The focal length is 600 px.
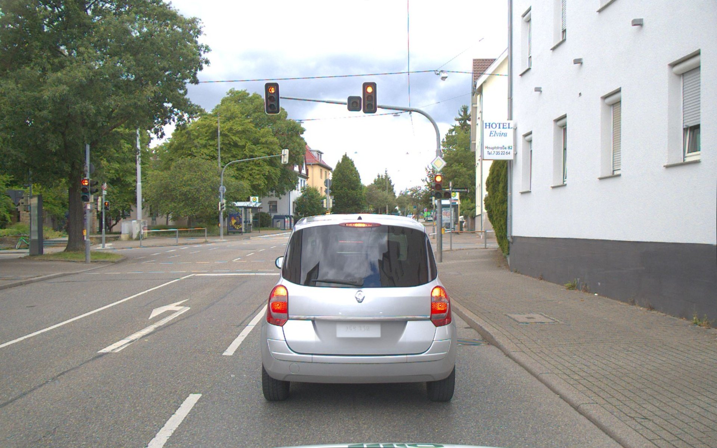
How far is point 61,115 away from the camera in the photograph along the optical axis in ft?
73.8

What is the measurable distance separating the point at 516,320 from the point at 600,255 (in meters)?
3.51

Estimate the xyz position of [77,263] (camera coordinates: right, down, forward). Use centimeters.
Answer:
(-1076, 152, 2263)

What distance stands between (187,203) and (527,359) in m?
45.7

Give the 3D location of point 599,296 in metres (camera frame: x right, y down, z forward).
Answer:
(4.23, 1.31, 10.86)

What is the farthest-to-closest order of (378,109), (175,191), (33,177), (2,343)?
(175,191)
(33,177)
(378,109)
(2,343)

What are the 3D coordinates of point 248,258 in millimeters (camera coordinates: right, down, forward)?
(-4685, 1472, 24442)

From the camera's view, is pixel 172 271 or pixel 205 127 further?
pixel 205 127

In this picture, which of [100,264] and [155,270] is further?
[100,264]

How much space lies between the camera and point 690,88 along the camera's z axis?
28.7ft

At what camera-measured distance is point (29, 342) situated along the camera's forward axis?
797cm

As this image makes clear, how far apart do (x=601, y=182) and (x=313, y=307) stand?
26.5ft

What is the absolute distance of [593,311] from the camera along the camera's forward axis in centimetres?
929

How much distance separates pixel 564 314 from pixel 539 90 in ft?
21.8

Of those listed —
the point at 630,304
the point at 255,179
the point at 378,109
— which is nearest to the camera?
the point at 630,304

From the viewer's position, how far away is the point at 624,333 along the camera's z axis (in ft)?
25.0

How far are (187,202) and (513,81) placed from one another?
37544 mm

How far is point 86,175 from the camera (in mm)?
26002

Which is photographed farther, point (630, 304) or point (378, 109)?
point (378, 109)

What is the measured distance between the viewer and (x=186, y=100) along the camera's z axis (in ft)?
87.9

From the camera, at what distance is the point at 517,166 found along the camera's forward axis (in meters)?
16.2

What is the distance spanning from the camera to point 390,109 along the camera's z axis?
21556mm

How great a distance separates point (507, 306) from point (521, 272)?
237 inches
